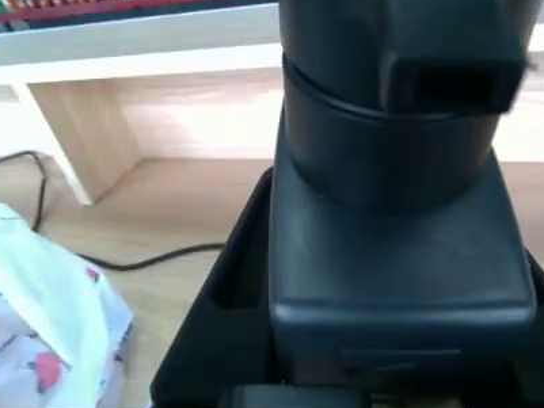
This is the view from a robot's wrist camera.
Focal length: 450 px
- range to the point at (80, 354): 28.7cm.
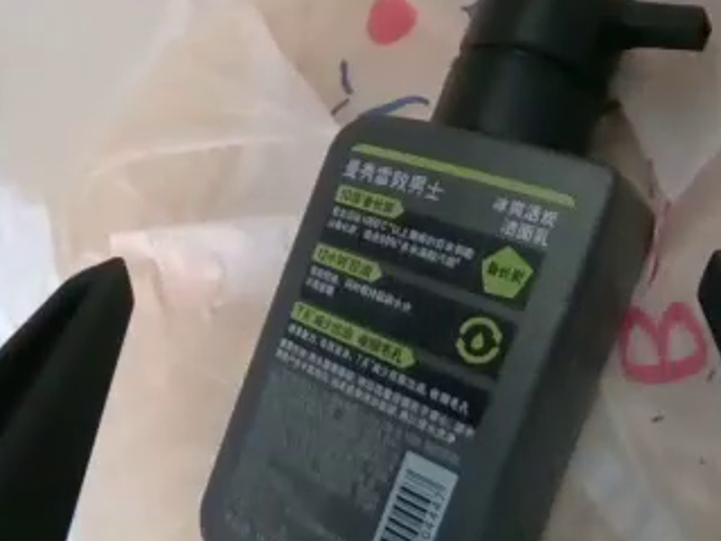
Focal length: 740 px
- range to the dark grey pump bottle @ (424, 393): 13.8cm.
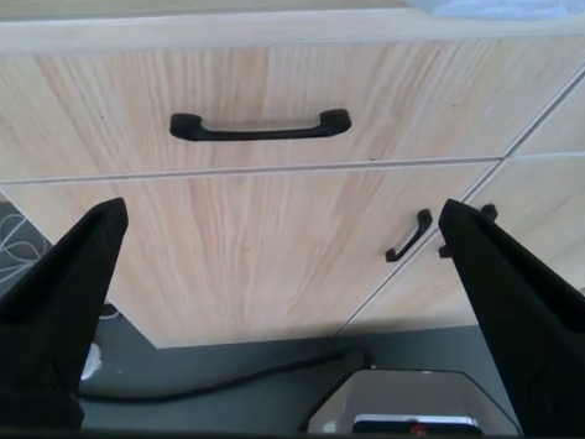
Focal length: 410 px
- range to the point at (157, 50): 21.6cm.
